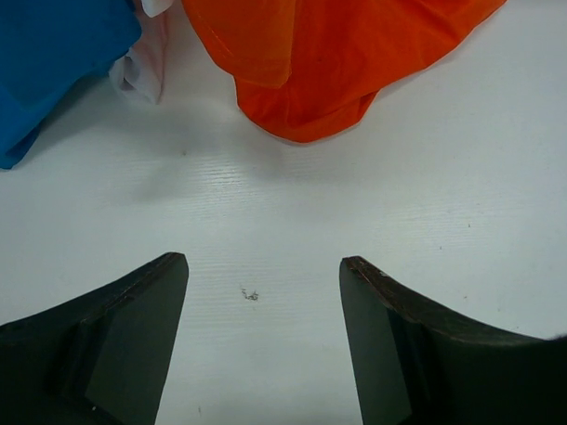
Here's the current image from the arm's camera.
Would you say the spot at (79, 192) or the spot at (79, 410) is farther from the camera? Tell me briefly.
Looks like the spot at (79, 192).
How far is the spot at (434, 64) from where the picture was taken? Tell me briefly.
Roughly 40.3cm from the viewpoint.
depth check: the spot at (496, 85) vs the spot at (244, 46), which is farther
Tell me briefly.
Looks like the spot at (496, 85).
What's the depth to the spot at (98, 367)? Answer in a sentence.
The camera is 7.6cm from the spot at (98, 367).
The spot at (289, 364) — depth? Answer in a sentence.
It's 35.1cm away.
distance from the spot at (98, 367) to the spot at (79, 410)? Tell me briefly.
Close to 0.9cm.
